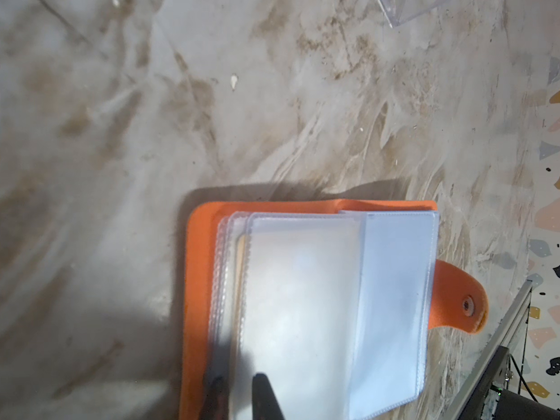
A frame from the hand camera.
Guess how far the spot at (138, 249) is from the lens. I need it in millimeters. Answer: 76 mm
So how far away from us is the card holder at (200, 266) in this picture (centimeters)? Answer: 8 cm
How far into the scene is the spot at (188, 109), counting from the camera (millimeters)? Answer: 84 mm
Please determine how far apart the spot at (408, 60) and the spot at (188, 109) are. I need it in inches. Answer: 6 in
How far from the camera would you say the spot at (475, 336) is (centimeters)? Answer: 36 cm
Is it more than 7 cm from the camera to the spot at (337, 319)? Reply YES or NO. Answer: YES
